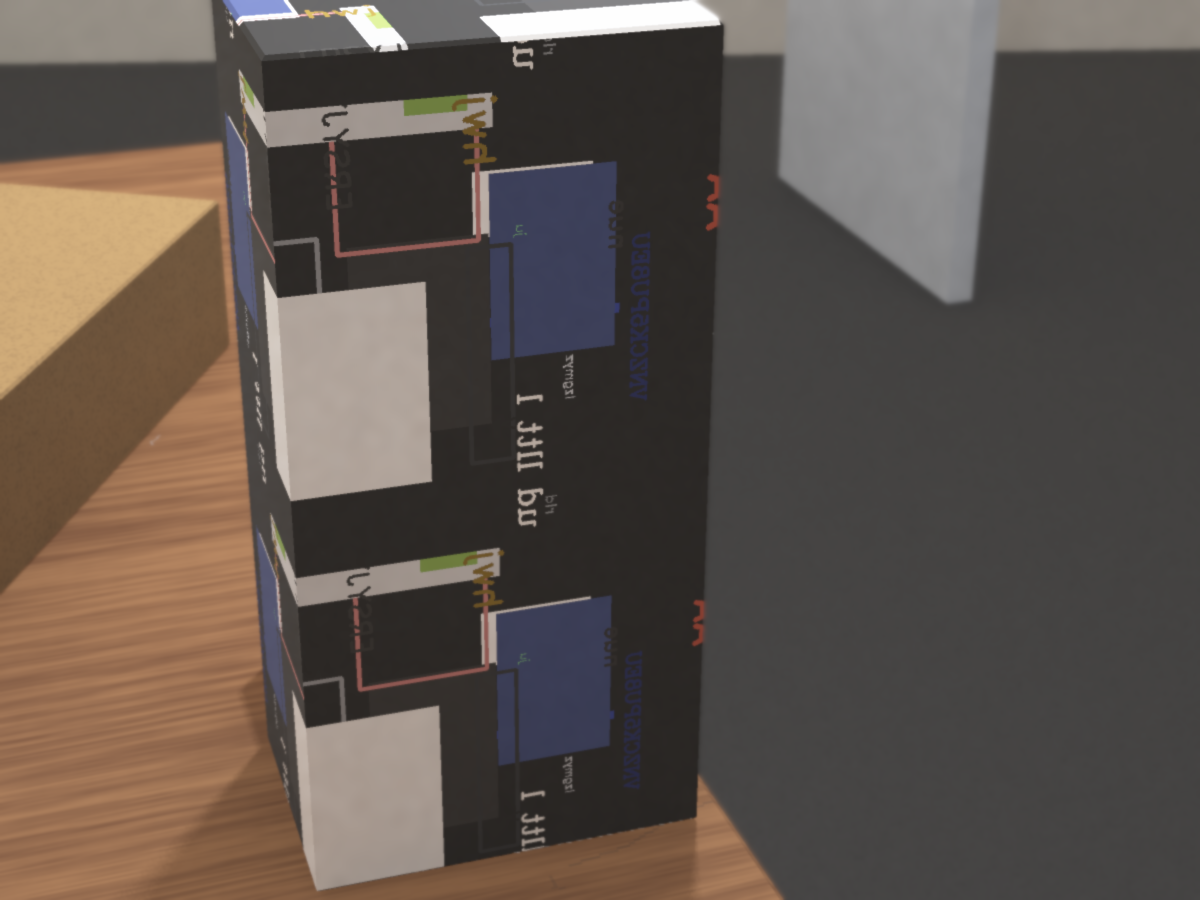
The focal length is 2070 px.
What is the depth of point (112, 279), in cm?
59.4
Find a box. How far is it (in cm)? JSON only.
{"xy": [475, 411], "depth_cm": 39.0}
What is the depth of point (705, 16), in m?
0.374
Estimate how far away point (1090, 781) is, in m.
1.594
